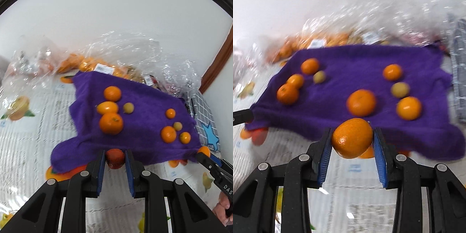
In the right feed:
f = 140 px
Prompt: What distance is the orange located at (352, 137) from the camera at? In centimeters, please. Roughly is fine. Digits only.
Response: 11

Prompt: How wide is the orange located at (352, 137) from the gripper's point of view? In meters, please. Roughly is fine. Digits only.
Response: 0.04

